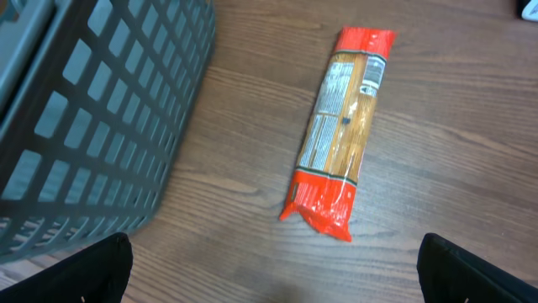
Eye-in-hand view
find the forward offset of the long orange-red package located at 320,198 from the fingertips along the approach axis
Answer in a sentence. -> Moving straight along its axis, the tool tip reaches the level of the long orange-red package located at 320,198 after 19.7 centimeters.
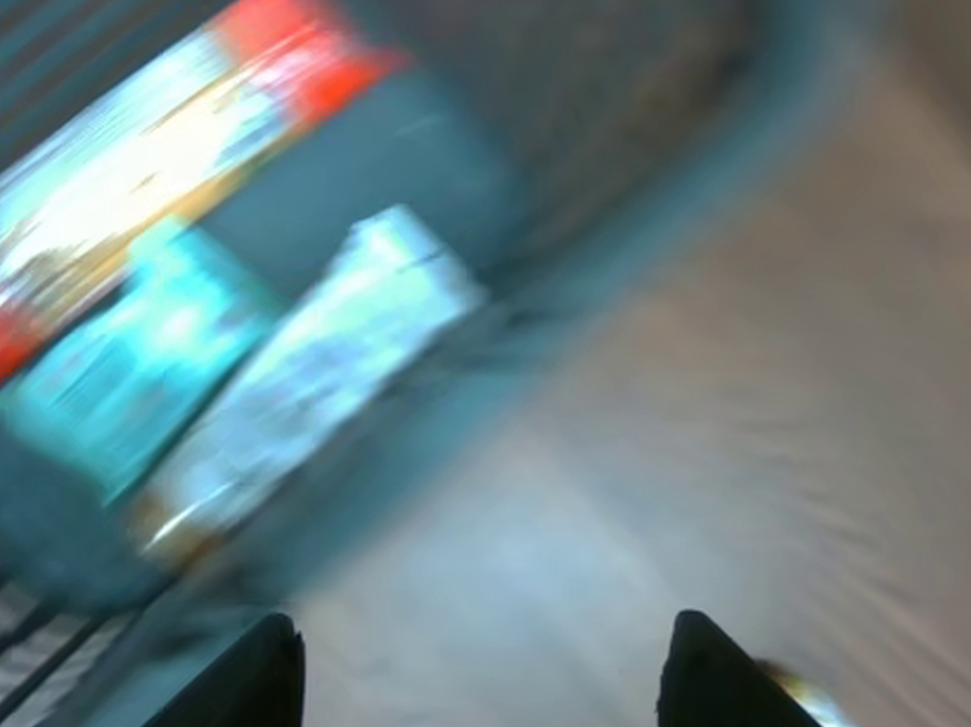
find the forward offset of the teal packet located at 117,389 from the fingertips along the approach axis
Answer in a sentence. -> Moving straight along its axis, the tool tip reaches the level of the teal packet located at 117,389 after 29.1 centimeters.
